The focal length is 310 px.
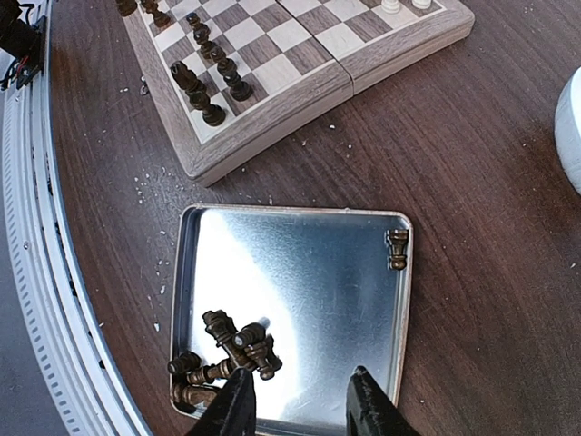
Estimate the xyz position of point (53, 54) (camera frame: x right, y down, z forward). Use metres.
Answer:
(-0.398, -0.264, 0.350)

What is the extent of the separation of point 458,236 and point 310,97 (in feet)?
0.480

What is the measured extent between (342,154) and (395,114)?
5.4cm

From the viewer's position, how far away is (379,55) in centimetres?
20.9

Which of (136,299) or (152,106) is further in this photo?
(152,106)

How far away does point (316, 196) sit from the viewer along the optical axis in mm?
224

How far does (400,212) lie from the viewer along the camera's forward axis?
21.1cm

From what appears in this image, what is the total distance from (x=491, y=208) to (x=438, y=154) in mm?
58

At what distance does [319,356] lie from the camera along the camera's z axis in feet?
0.659

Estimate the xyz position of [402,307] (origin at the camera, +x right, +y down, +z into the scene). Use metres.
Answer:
(0.073, 0.062, 0.194)

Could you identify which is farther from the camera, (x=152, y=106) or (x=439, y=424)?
(x=152, y=106)

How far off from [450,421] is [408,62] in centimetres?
28.4

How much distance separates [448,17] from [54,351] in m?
0.509

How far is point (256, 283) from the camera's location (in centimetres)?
21.8

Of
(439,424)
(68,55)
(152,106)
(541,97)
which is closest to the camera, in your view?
(439,424)

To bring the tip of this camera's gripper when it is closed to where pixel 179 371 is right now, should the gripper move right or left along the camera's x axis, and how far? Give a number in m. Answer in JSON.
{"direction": "left", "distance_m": 0.085}

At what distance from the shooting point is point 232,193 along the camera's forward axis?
0.777ft

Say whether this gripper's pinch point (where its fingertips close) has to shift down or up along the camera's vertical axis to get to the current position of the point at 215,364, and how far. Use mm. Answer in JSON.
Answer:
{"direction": "down", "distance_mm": 57}

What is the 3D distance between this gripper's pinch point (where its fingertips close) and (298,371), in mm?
123

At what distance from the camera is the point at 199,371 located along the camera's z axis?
202mm

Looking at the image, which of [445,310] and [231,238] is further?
[231,238]

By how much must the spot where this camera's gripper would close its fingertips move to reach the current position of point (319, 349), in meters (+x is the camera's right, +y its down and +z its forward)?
(0.015, 0.039, 0.110)

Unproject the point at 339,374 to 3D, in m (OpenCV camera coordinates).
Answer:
(0.032, 0.112, 0.196)

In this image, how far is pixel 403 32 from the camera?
0.210 meters

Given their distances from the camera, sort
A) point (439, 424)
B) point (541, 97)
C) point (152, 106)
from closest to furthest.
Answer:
point (439, 424)
point (541, 97)
point (152, 106)

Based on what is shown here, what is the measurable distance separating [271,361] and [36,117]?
0.447 metres

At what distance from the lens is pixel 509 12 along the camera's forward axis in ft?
0.730
